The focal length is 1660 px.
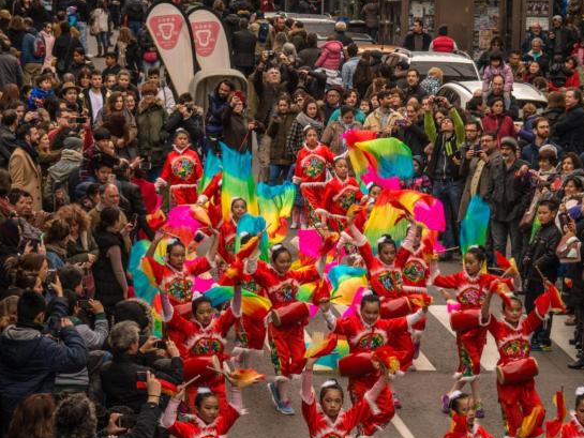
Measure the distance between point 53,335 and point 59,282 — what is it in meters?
1.06

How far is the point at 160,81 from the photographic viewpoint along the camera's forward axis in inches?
944

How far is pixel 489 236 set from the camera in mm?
19573

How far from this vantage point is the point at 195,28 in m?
27.1

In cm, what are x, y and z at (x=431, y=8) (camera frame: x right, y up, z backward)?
(307, 466, -3678)

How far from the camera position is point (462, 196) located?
2032 cm

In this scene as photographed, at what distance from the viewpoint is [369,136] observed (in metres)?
19.9

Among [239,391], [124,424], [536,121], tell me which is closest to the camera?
[124,424]

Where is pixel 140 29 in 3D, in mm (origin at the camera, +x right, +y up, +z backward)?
(-3366, 4225, -37253)

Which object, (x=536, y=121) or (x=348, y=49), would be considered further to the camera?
(x=348, y=49)

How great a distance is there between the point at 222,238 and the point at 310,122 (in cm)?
627

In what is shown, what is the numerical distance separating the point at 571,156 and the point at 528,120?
3844 mm

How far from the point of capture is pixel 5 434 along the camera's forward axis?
1011cm

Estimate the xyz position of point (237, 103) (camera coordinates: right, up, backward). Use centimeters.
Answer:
(-72, 152, -2199)

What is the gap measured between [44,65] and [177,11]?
3430 millimetres

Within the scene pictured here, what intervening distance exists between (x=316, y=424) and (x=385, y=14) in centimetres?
2880

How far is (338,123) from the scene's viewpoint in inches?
867

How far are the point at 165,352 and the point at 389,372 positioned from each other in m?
2.03

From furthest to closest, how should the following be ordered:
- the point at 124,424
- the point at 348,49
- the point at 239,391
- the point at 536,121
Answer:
the point at 348,49 > the point at 536,121 > the point at 239,391 > the point at 124,424

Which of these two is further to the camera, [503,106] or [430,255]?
[503,106]

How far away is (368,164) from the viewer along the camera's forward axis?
63.5ft

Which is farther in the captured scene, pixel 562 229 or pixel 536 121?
pixel 536 121

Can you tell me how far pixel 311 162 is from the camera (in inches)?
727
